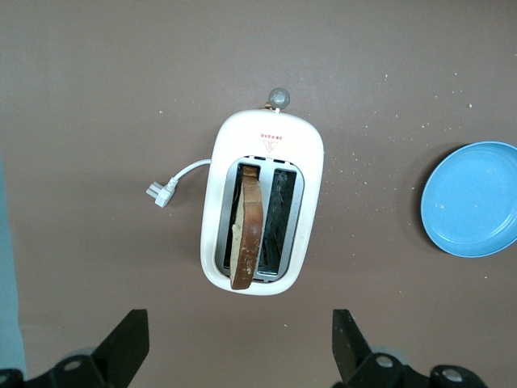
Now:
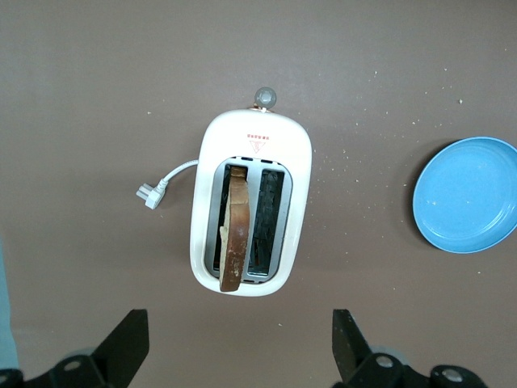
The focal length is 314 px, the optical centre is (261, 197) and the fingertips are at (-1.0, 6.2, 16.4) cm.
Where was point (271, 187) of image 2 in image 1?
[281, 188]
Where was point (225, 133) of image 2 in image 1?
[239, 132]
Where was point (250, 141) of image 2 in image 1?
[263, 141]
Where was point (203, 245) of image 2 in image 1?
[214, 243]
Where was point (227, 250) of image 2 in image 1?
[240, 247]
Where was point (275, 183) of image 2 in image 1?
[284, 184]
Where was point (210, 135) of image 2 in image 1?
[223, 134]
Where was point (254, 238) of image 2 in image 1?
[264, 237]
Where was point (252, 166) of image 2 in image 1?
[264, 166]
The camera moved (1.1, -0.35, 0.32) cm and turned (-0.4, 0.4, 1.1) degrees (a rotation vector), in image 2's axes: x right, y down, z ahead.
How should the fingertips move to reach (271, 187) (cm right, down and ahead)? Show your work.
Match in image 1: (281, 188)
Lens distortion: small
With the camera's turn undone = (281, 188) rotated by (0.4, -0.4, -1.1) degrees = (279, 185)
Parallax in x = 279 - 271 = 8 px, too small to triangulate
Depth by eye ≈ 36.2 cm
Right of the camera = (x - centre x) * depth / focal length = (271 - 261) * 36.2 / 314 = 1.2 cm
Down from the camera = (y - centre y) * depth / focal length = (187 - 197) * 36.2 / 314 = -1.2 cm
Offset = (right, down, depth) - fingertips = (1.2, -1.2, 36.2) - (-1.0, 6.2, 16.4) = (2.2, -7.4, 19.8) cm
Is that point where the fingertips would close? no
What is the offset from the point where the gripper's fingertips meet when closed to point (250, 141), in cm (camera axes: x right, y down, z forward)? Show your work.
Match in image 1: (263, 141)
Lens distortion: small
With the camera's turn undone = (263, 141) rotated by (0.4, -0.4, -1.1) degrees = (260, 139)
Parallax in x = 260 - 250 = 10 px
Pixels from centre = 260 - 261 = -1 px
Depth = (focal length * move right - pixels from centre * move ahead) / parallax = (314 * 1.1 - (-1) * 0.32) / 10 = (345.4 - (-0.32)) / 10 = 345.72 / 10 = 34.6 cm
Right of the camera = (x - centre x) * depth / focal length = (250 - 261) * 34.6 / 314 = -1.2 cm
Down from the camera = (y - centre y) * depth / focal length = (141 - 197) * 34.6 / 314 = -6.2 cm
Offset = (right, down, depth) - fingertips = (-1.2, -6.2, 34.6) - (-1.0, 6.2, 16.4) = (-0.2, -12.4, 18.2) cm
Is that point where the fingertips would close? no
